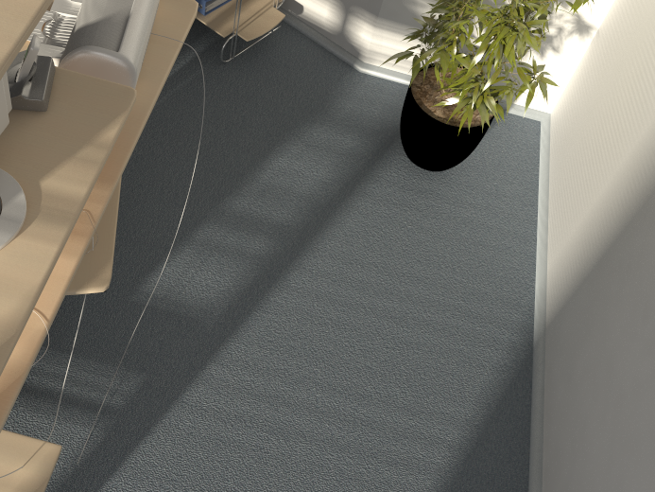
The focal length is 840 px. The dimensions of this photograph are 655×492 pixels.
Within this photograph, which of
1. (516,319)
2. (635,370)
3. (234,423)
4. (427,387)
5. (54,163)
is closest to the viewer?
(54,163)

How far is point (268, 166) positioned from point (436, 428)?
43.5 inches

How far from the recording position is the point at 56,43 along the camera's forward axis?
2180mm

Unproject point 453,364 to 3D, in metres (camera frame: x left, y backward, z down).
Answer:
(-0.40, -2.71, 0.38)

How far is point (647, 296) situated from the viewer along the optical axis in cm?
210

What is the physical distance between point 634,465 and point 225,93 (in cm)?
200

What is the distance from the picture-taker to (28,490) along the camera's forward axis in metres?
2.11

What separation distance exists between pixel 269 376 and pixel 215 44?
1.47 m

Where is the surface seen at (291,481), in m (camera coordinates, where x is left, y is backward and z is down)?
(0.10, -2.40, 0.66)

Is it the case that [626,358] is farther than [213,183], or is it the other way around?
[213,183]

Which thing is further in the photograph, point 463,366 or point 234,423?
point 463,366

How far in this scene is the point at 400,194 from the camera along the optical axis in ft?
10.1

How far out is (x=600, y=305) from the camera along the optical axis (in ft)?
7.86

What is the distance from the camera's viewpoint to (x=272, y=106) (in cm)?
322

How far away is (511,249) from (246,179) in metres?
0.99

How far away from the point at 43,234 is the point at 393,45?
2014 mm

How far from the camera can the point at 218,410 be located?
97.4 inches

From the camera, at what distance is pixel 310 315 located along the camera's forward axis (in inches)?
107

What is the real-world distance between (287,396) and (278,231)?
0.61 meters

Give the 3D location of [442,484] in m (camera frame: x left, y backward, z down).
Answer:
(-0.33, -2.47, 0.69)

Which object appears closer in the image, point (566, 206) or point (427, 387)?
point (427, 387)

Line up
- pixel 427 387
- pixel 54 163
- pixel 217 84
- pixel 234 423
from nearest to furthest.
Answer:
pixel 54 163, pixel 234 423, pixel 427 387, pixel 217 84

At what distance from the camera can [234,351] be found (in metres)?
2.59
